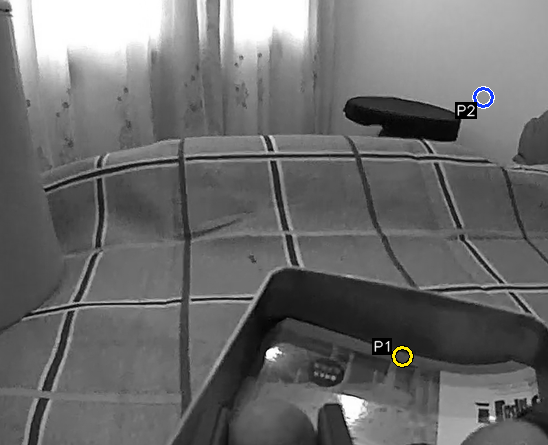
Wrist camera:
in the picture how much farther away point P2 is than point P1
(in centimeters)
The range offset of point P2 beyond point P1 is 198.4 cm.

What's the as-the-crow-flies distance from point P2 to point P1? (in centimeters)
The straight-line distance between point P2 and point P1 is 244.5 cm.

